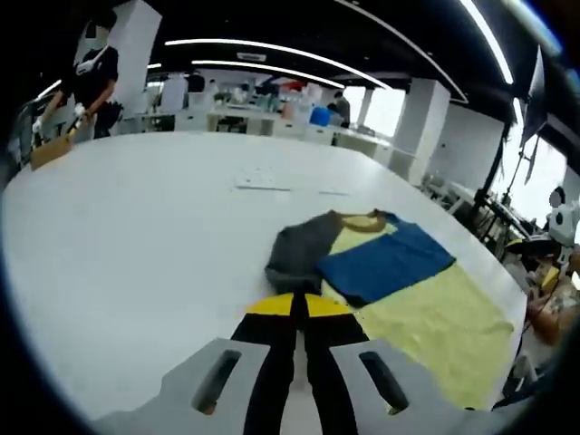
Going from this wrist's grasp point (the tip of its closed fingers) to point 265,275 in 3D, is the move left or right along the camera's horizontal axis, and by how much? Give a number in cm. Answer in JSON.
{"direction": "left", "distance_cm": 3.7}

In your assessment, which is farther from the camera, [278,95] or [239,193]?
[278,95]

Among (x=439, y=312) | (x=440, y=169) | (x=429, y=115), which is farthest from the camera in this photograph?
(x=440, y=169)

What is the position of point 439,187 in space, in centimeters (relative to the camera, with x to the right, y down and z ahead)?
(240.1, -46.0, 263.1)

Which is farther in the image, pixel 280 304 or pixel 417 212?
pixel 417 212

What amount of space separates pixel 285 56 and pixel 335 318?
6290 millimetres

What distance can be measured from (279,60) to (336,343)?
21.554 ft

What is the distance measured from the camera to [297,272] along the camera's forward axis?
224 millimetres

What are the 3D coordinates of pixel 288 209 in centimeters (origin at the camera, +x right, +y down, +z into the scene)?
(-1.8, -0.8, 35.7)

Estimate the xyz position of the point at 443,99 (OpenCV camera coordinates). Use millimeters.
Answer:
(3250, -2573, 2794)

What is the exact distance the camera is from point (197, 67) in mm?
4136

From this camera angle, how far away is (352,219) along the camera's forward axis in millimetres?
364

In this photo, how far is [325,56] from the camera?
385.2 centimetres

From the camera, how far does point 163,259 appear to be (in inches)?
7.49

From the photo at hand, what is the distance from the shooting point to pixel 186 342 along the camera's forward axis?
0.398 ft

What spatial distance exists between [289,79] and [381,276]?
22.624ft

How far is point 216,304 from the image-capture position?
16.6 cm

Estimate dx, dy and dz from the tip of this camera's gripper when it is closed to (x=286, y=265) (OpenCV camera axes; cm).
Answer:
(-1.2, 1.3, 10.8)

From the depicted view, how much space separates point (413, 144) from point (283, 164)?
4055 mm

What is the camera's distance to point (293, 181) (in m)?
0.477

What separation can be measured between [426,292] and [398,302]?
0.223ft

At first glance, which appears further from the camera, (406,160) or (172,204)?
(406,160)

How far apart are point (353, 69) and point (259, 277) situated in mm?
5629

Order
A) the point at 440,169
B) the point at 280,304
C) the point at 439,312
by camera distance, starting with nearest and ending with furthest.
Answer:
the point at 280,304 → the point at 439,312 → the point at 440,169

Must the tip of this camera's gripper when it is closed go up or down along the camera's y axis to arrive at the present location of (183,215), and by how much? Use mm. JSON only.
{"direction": "up", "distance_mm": 49}

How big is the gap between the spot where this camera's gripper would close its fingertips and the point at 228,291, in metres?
0.099

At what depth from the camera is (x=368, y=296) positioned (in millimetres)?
205
